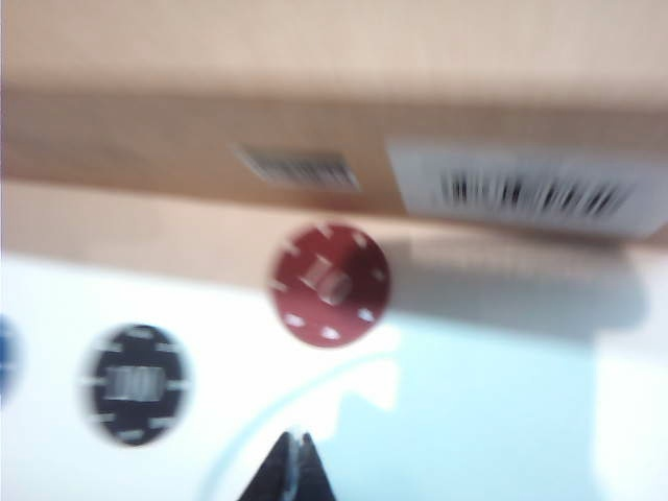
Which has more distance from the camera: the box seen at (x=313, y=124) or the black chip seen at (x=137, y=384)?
black chip
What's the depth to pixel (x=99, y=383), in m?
0.158
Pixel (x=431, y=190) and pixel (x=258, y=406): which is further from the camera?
pixel (x=258, y=406)
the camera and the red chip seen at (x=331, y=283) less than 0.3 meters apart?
yes
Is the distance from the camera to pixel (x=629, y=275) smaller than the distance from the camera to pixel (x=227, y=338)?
yes
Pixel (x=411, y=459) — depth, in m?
0.131
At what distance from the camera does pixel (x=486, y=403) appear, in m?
0.128
